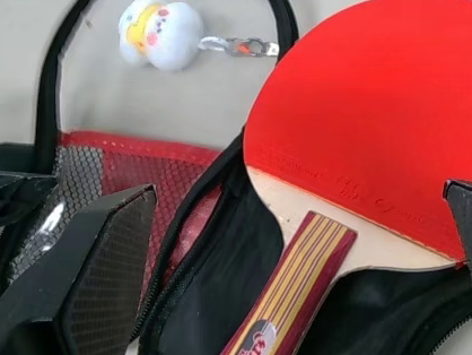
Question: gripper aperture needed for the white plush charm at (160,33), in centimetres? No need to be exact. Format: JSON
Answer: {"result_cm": 6}

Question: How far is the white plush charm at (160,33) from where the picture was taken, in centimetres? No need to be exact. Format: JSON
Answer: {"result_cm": 31}

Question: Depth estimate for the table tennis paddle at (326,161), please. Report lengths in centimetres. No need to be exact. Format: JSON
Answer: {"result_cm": 24}

